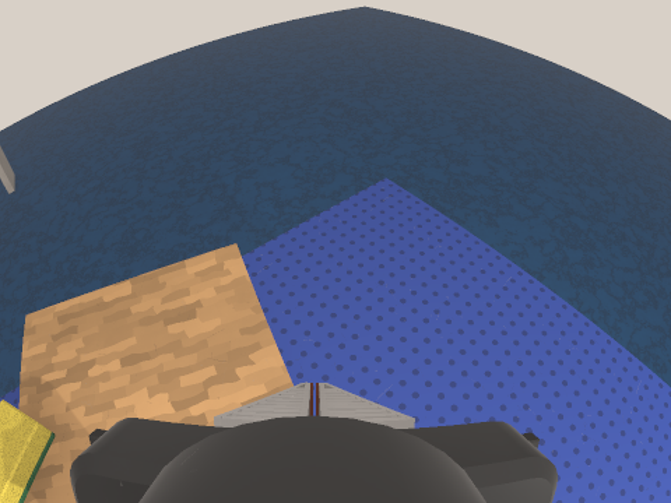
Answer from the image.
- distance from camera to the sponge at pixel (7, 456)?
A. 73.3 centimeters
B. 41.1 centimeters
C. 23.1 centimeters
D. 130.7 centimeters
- C
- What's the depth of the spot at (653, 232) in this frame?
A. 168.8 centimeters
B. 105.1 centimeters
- A
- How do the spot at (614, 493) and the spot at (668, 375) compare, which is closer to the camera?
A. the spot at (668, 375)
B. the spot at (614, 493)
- B
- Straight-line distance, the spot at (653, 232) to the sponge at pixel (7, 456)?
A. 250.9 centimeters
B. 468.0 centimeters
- A
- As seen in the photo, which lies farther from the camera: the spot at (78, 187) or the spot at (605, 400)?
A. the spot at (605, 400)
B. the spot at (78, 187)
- B
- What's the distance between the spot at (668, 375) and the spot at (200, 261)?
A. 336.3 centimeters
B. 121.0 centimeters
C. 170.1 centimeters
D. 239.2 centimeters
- C
